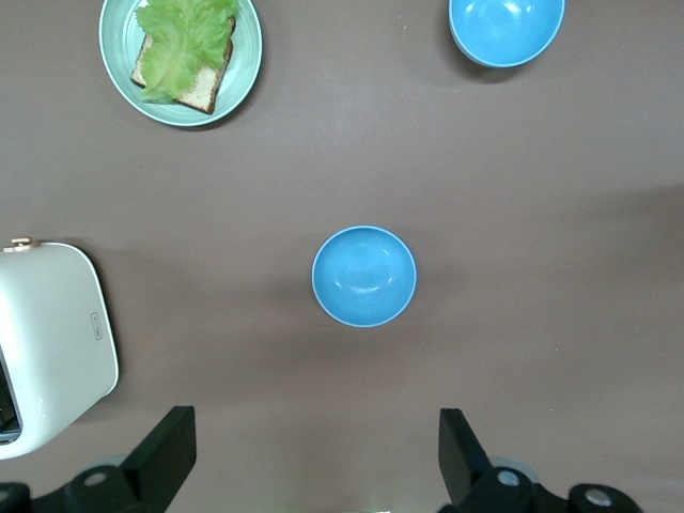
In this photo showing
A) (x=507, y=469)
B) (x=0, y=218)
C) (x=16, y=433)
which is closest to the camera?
(x=507, y=469)

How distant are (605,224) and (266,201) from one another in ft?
1.539

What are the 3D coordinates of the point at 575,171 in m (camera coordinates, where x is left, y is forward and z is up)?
(-0.312, 0.557, 0.121)

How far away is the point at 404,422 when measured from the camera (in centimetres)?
62.6

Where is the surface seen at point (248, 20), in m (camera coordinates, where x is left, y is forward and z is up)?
(0.121, 0.512, 0.299)

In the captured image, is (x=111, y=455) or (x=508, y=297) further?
(x=111, y=455)

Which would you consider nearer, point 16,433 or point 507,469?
point 507,469

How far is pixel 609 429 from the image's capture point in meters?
0.630

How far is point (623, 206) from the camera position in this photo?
22.26 inches

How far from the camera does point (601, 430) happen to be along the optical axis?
2.067 ft

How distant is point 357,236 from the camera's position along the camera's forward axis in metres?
0.553

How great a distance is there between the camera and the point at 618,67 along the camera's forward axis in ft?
1.746

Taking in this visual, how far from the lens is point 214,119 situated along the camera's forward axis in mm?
526

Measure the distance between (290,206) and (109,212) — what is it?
0.818 ft

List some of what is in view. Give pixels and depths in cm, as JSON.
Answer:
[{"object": "blue bowl", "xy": [363, 276], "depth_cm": 57.0}]

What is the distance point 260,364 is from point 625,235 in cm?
55.1

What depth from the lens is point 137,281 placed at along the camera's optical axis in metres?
0.585

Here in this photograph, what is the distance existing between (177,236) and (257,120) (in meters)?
0.193
